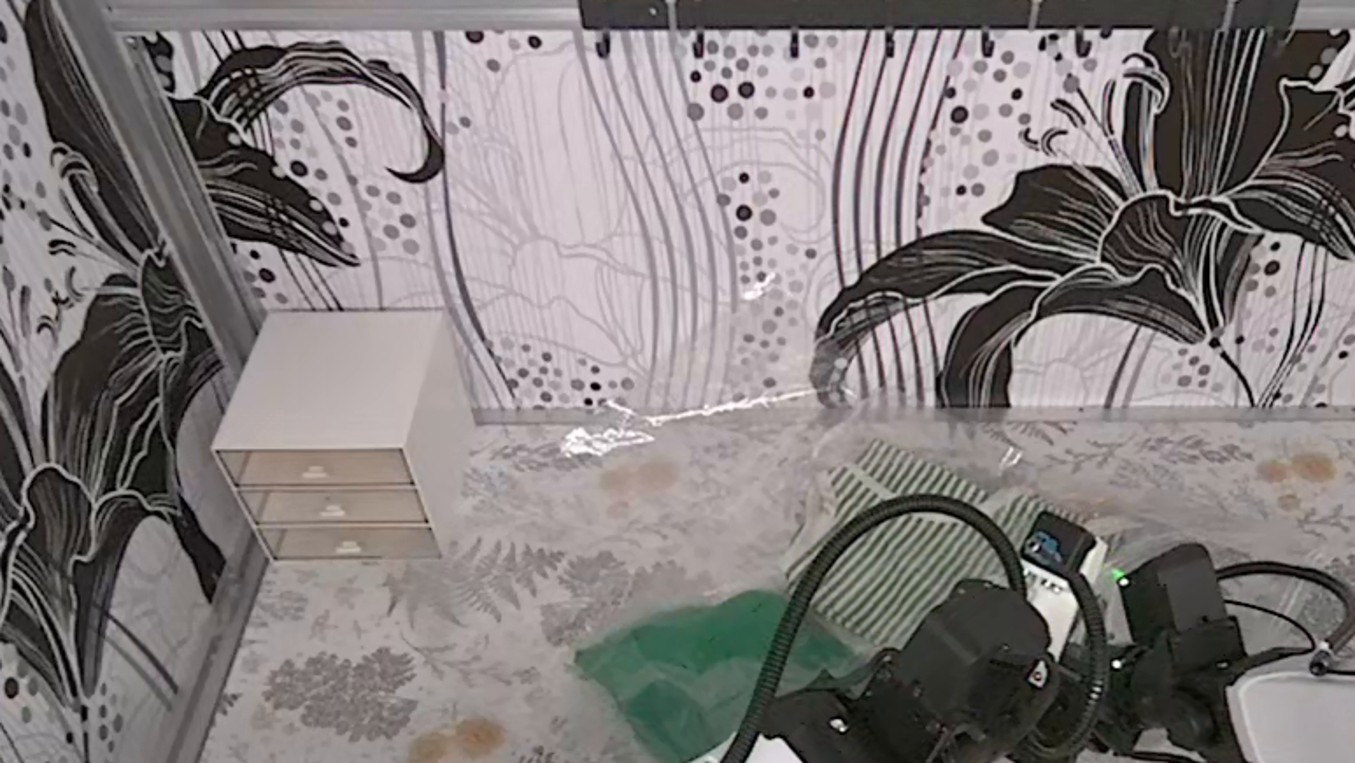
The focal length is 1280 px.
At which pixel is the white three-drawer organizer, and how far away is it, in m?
(342, 434), 1.025 m
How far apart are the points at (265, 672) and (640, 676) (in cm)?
31.9
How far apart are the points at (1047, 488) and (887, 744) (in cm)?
54.4
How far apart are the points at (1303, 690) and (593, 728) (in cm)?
55.5
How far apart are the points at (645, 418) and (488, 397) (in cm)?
16.8
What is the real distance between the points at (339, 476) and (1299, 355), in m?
0.881
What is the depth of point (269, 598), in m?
1.102
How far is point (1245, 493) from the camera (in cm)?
117.3
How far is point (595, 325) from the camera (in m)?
1.189
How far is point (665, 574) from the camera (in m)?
1.121
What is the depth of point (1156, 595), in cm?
83.4
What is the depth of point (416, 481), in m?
1.043
